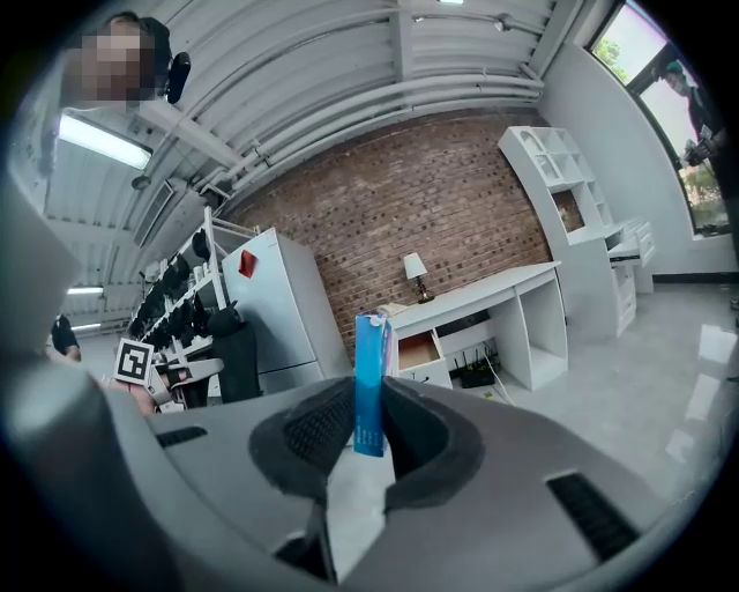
[request] depth check: the small box at <371, 376> vs point <486, 343>, which is farther
[reply] Point <486, 343>
[request] depth check: point <516, 221> vs point <521, 283>, which is farther
[reply] Point <516, 221>
[request] depth check: point <214, 339> vs point <427, 263>, which is farther
[reply] Point <427, 263>
[request] depth check: point <405, 145> vs point <416, 387>, which is farther
[reply] Point <405, 145>
[request] Not the pixel distance, the real one: how far is the small box at <371, 376> from point <214, 339>, in cm?
[reply] About 134.6 centimeters
[request] how far between point <521, 283> and point <486, 343>
(Unit: cm)
[reply] About 65.1 centimeters
